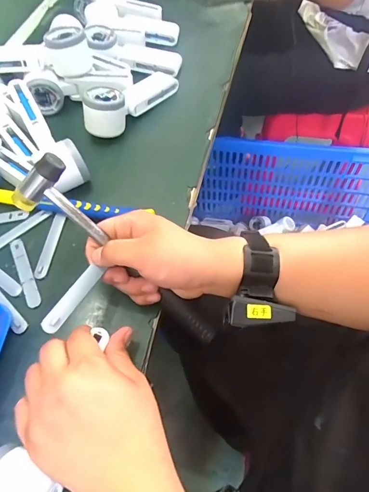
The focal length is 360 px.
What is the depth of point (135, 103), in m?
0.508
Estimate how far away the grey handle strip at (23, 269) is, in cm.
41.9
